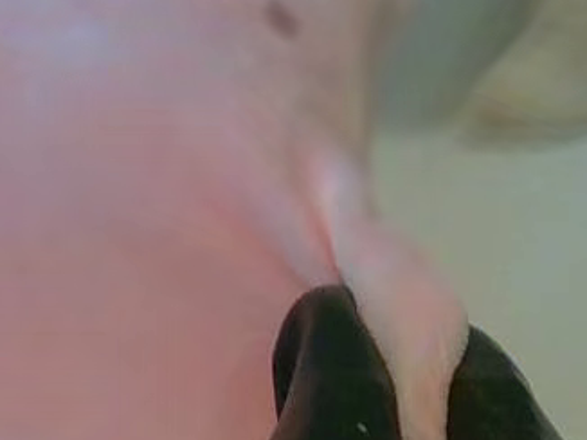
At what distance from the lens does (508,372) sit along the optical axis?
0.071 m

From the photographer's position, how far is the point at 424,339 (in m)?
0.075

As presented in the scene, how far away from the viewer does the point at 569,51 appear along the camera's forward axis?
3.087 ft

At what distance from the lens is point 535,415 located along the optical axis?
0.215 feet

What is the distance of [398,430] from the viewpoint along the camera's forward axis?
6.5cm

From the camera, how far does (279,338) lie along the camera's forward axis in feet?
0.285

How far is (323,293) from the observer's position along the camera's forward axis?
8.9 centimetres

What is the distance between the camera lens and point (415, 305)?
0.263 ft

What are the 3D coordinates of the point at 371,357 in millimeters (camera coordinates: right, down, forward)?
(8, 14, 72)

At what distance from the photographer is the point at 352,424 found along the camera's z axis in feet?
0.205
